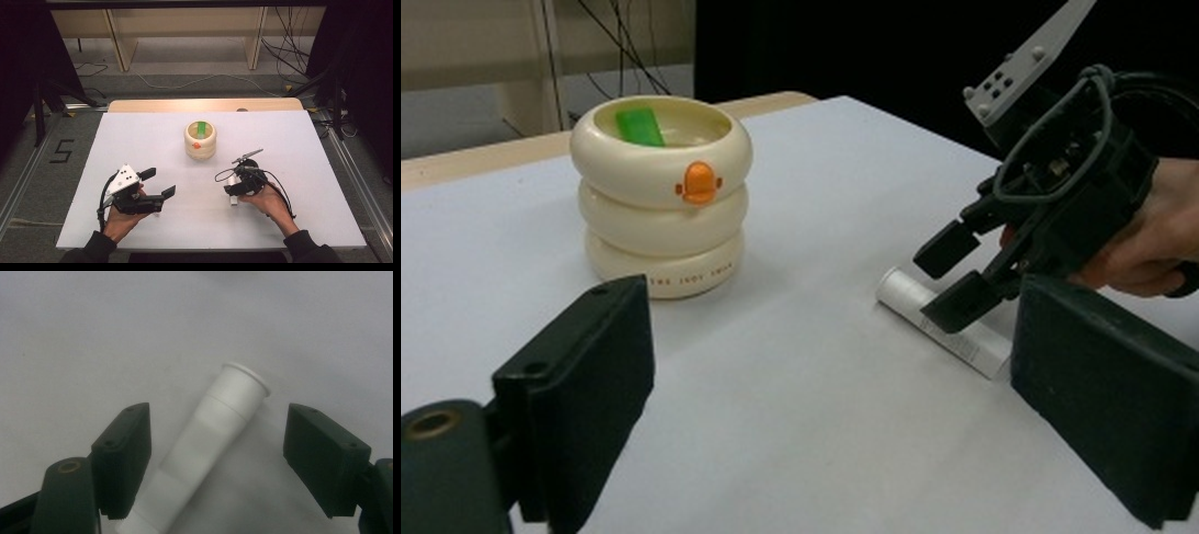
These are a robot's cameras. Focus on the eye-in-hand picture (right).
the cup at column 661, row 194 measured width: 3.7 inches
farther object (the tube at column 912, row 296 | the cup at column 661, row 194): The tube
